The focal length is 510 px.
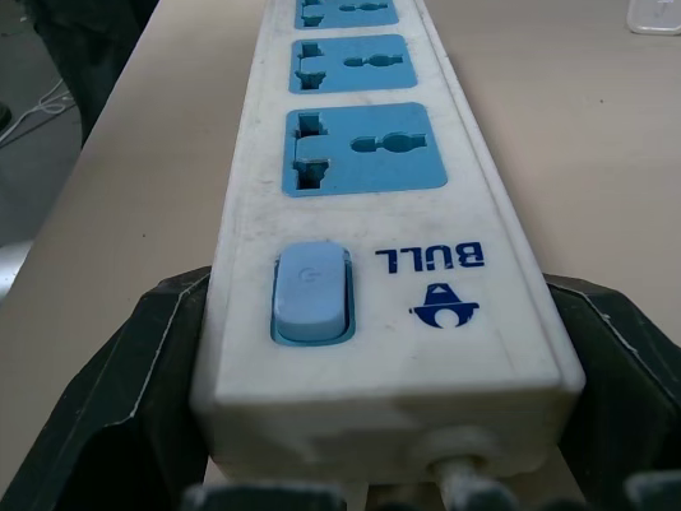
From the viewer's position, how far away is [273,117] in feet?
0.370

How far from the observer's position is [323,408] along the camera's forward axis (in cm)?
6.6

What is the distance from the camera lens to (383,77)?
123 mm

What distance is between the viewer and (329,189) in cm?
9.2

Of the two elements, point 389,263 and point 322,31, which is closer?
point 389,263

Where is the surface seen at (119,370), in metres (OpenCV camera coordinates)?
(-0.027, 0.014, 0.061)

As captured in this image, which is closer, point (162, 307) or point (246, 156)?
point (162, 307)

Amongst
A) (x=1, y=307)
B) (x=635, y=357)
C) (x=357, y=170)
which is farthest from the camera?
(x=1, y=307)

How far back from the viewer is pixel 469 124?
106mm

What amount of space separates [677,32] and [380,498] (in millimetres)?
199

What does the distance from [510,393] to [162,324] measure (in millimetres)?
46

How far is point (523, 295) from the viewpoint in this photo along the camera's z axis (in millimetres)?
74

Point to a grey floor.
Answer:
(5, 173)

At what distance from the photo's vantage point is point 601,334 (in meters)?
0.068

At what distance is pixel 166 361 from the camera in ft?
0.207

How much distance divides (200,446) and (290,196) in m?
0.044

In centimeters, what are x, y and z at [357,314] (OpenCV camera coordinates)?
(0.2, 0.8, 7.2)
